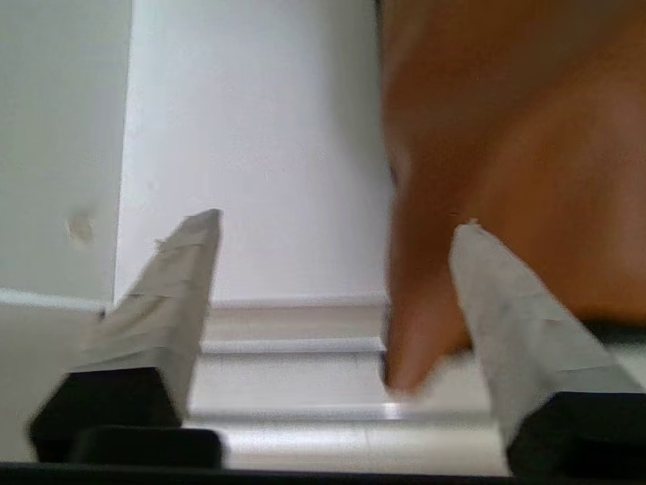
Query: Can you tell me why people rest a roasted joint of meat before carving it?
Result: Resting lets the juices settle back into the meat so that less is lost when it is cut.
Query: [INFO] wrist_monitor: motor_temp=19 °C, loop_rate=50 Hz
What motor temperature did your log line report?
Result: 19 °C
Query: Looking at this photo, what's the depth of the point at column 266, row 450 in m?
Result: Looks like 0.260 m.
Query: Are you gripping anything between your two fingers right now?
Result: No, my fingers are spread apart and nothing is gripped between them.
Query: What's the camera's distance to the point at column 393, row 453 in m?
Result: Somewhere near 0.255 m.
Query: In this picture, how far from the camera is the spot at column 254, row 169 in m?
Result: Roughly 0.286 m from the viewpoint.
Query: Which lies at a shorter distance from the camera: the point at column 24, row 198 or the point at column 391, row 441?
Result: Looks like the point at column 24, row 198.
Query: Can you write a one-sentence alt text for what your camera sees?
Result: Two pale, wrapped gripper fingers reach toward a white surface with ridges along its lower edge and a smooth brown object on the right.
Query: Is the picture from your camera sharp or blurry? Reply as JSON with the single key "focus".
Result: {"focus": "blurry"}
